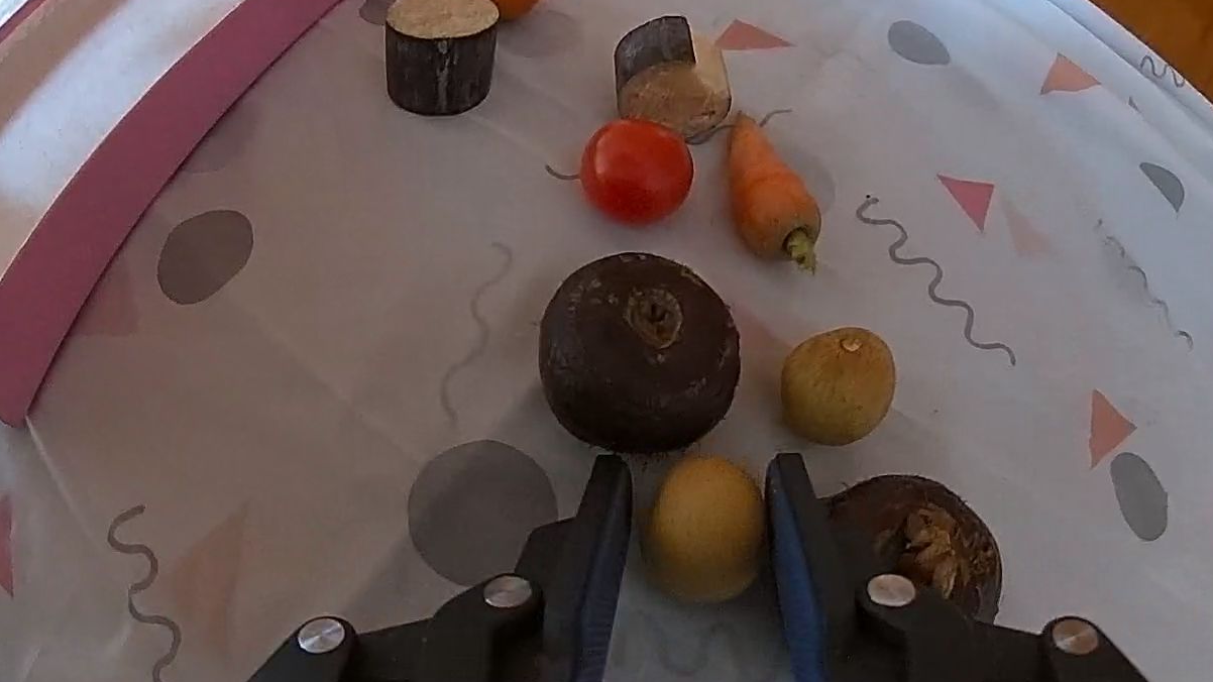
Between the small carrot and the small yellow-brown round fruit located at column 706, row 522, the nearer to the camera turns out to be the small yellow-brown round fruit.
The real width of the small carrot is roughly 0.02 metres.
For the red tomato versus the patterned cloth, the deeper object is the red tomato.
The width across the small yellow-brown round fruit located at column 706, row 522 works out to 0.02 metres.
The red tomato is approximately 0.03 metres in width.
